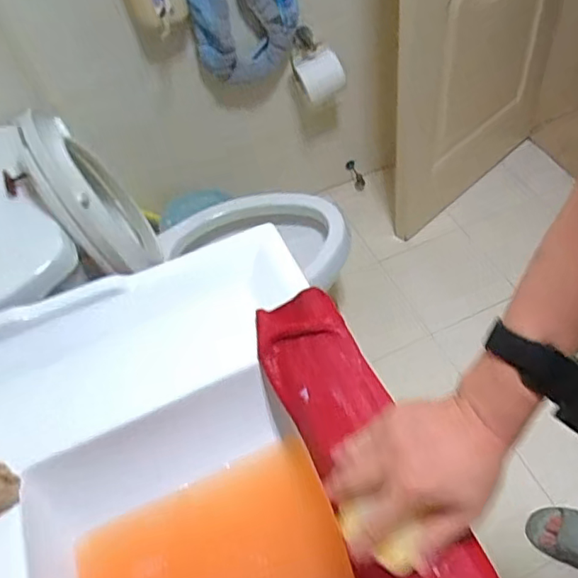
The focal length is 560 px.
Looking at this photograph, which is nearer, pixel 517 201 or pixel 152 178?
pixel 152 178

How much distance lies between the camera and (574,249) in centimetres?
40.2

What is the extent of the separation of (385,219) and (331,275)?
0.76 m

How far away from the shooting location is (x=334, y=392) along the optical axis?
22.27 inches

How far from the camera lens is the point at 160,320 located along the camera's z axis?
664mm

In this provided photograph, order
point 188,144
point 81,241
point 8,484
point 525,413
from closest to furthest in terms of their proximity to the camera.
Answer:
1. point 525,413
2. point 8,484
3. point 81,241
4. point 188,144

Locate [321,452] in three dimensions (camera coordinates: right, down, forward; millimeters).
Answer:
(32, 158, 543)

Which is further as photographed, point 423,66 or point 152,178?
point 152,178

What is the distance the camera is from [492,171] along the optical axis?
1855 millimetres

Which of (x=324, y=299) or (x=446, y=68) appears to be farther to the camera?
(x=446, y=68)

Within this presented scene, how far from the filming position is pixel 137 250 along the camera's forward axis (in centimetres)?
103.9

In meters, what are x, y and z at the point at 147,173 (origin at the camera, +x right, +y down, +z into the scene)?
(-0.389, -0.320, 1.577)

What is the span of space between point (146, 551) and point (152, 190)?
1.20m

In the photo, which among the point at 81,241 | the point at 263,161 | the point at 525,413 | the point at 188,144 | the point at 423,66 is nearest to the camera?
the point at 525,413

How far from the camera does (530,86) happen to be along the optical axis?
170.3 centimetres

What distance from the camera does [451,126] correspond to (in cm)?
158.4

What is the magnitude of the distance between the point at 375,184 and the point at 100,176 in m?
1.03

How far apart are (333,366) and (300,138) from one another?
1.27 metres

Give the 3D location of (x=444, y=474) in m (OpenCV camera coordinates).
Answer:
(0.124, 0.148, 0.439)

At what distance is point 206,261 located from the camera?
68.0 centimetres

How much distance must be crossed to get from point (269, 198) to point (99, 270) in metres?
0.56

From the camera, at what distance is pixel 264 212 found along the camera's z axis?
143.0 cm

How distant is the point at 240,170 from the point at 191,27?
475 mm
